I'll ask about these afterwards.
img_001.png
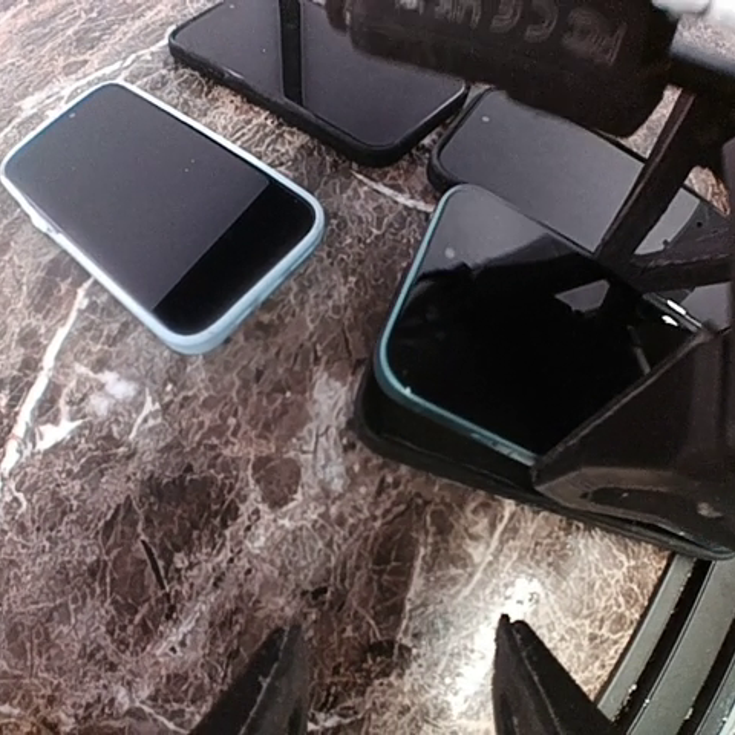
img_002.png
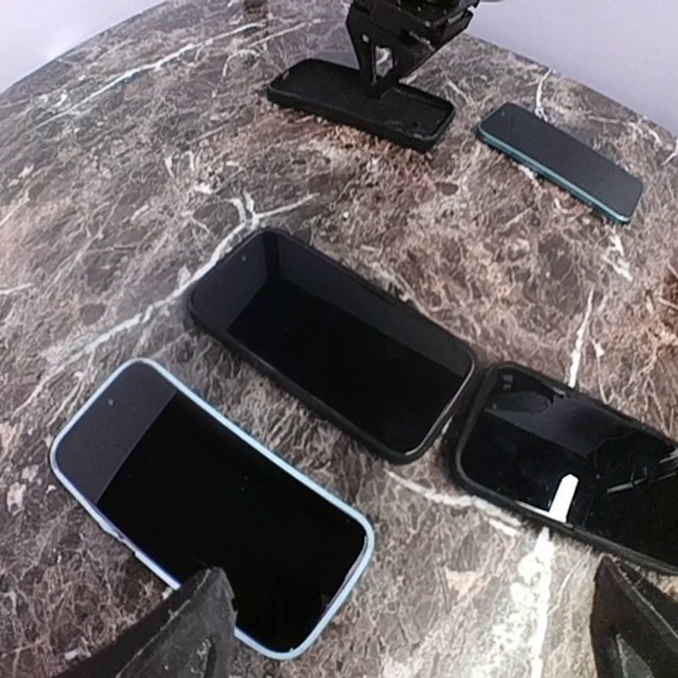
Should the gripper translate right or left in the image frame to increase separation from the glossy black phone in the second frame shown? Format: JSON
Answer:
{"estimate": "left"}
